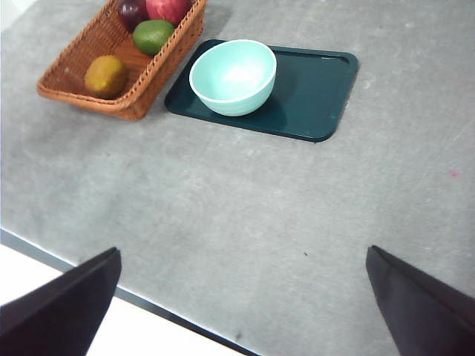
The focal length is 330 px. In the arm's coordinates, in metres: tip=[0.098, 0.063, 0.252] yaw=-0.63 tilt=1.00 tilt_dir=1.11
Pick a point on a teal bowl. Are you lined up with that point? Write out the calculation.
Teal bowl: at (232, 76)
Going straight down, the gripper lands at: (308, 350)
Offset right in the picture ≈ -0.071 m
Offset up in the picture ≈ 0.365 m
Picture right, in the arm's axes = (cos(yaw), sin(yaw)) = (cos(-0.63), sin(-0.63)) = (0.808, -0.589)
Picture up, in the arm's axes = (-sin(yaw), cos(yaw)) = (0.589, 0.808)
Move = offset right · picture right + offset up · picture up = -0.071 · (0.808, -0.589) + 0.365 · (0.589, 0.808) = (0.158, 0.337) m
Goal = tip + move = (0.098, 0.063) + (0.158, 0.337) = (0.256, 0.400) m
Length of the move = √(0.158² + 0.337²) = 0.372 m
Lined up (within 0.02 m)? 0.372 ≥ 0.02, so no
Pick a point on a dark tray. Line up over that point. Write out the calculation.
Dark tray: at (316, 93)
Going straight down, the gripper lands at: (308, 350)
Offset right in the picture ≈ 0.047 m
Offset up in the picture ≈ 0.323 m
Picture right, in the arm's axes = (cos(yaw), sin(yaw)) = (cos(-0.63), sin(-0.63)) = (0.808, -0.589)
Picture up, in the arm's axes = (-sin(yaw), cos(yaw)) = (0.589, 0.808)
Move = offset right · picture right + offset up · picture up = 0.047 · (0.808, -0.589) + 0.323 · (0.589, 0.808) = (0.228, 0.233) m
Goal = tip + move = (0.098, 0.063) + (0.228, 0.233) = (0.326, 0.296) m
Length of the move = √(0.228² + 0.233²) = 0.326 m
Already lined up (within 0.02 m)? 0.326 ≥ 0.02, so no
